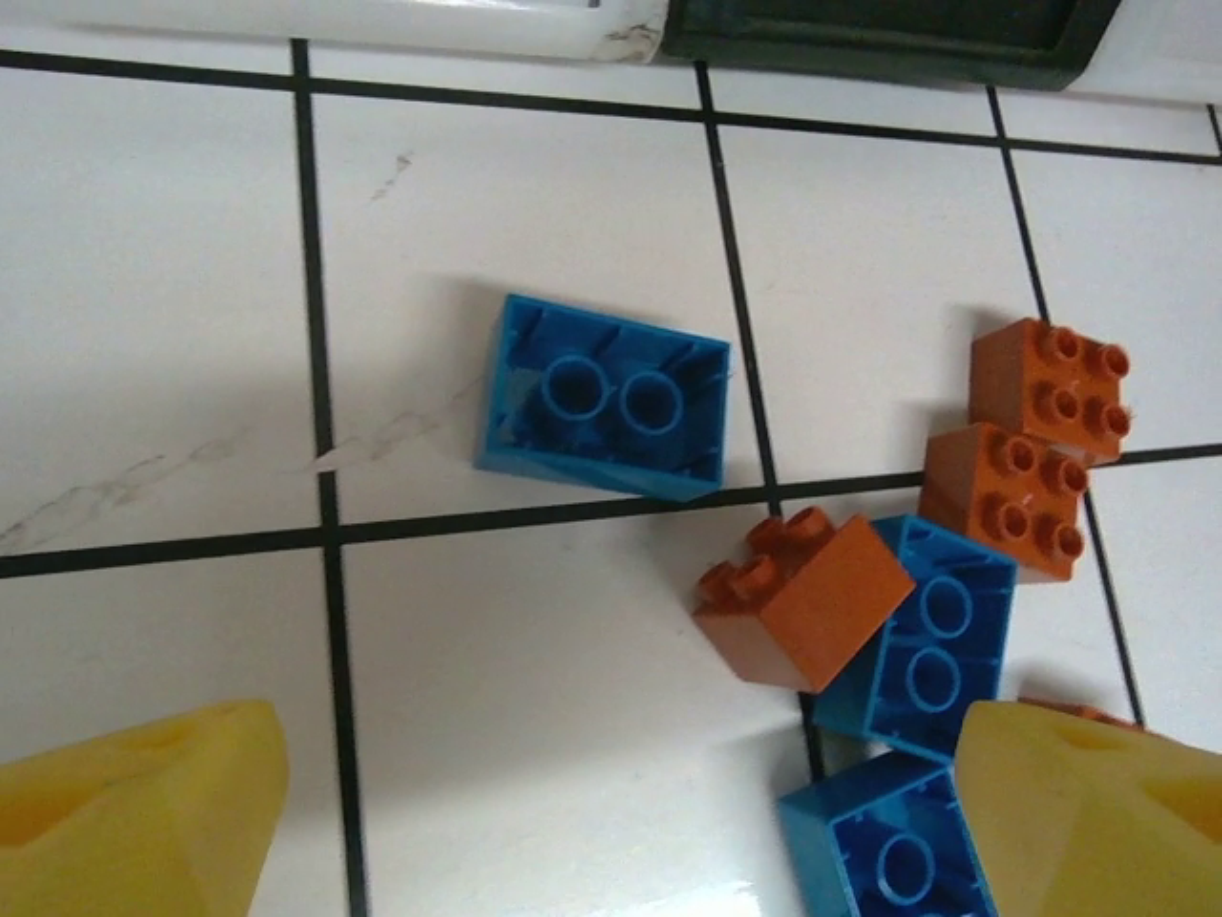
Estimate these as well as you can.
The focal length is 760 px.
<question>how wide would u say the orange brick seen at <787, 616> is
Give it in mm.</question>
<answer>That'd be about 42 mm.</answer>
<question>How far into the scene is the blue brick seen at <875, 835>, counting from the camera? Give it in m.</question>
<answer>The camera is 0.153 m from the blue brick seen at <875, 835>.</answer>
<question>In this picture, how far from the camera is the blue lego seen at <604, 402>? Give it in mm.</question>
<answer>The blue lego seen at <604, 402> sits about 149 mm away.</answer>
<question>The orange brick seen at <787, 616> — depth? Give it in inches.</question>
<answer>Depth: 5.6 in.</answer>
